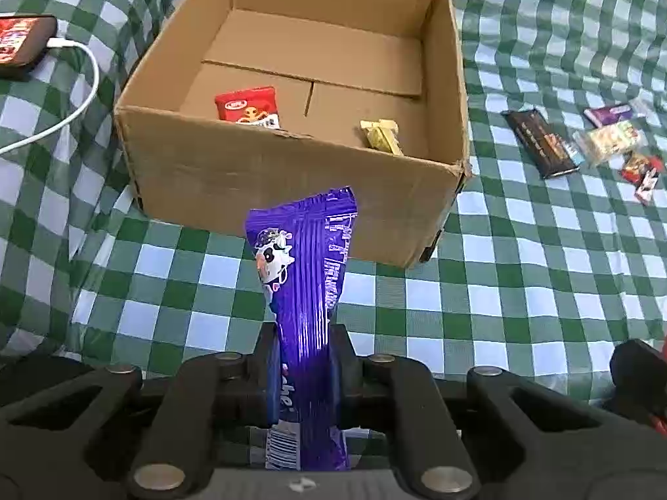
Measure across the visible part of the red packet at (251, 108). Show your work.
Physical size ≈ 6.4 cm
Edges: (217, 113), (277, 106)
Apparent size = √((277 − 217)² + (113 − 106)²) = 60 px
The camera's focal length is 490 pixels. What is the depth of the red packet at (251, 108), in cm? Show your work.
Distance from the camera = focal length × physical size ÷ apparent size = 490 × 6.4 ÷ 60 = 52.3 cm
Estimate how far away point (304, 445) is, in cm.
13.4
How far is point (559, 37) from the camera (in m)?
0.676
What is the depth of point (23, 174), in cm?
33.0
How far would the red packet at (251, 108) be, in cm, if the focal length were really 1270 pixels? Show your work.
Distance from the camera = focal length × physical size ÷ apparent size = 1270 × 6.4 ÷ 60 = 135.5 cm
